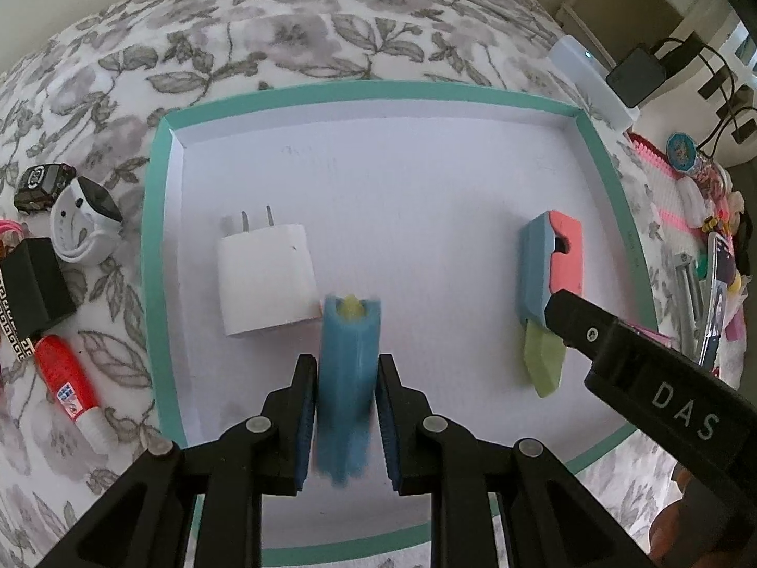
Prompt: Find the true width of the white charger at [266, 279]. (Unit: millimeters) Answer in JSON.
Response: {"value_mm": 40}

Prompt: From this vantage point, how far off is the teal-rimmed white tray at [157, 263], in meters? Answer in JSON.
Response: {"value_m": 0.132}

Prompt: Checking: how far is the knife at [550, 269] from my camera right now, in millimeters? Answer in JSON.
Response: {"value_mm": 146}

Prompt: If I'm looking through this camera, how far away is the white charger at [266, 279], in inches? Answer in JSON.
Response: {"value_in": 5.0}

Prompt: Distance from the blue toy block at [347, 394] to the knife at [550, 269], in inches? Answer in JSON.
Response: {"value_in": 4.9}

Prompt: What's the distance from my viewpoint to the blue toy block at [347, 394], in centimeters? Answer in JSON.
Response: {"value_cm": 10.7}

